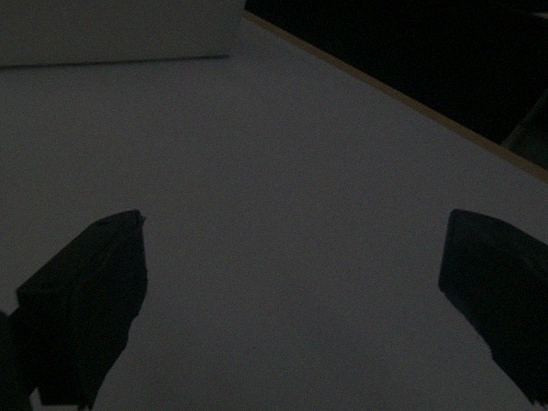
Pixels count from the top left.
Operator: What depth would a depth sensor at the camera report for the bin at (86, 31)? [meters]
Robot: 0.304 meters
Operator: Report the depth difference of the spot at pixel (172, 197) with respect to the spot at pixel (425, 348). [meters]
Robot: 0.035 meters
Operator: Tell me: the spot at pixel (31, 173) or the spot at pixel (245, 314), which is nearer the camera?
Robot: the spot at pixel (245, 314)
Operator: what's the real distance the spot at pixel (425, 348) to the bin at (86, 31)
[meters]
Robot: 0.339 meters
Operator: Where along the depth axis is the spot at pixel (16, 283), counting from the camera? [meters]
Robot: 0.157 meters
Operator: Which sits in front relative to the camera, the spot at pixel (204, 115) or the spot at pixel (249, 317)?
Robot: the spot at pixel (249, 317)
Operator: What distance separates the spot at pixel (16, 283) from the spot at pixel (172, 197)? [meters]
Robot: 0.092 meters
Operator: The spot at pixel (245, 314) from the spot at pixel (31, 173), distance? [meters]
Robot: 0.148 meters
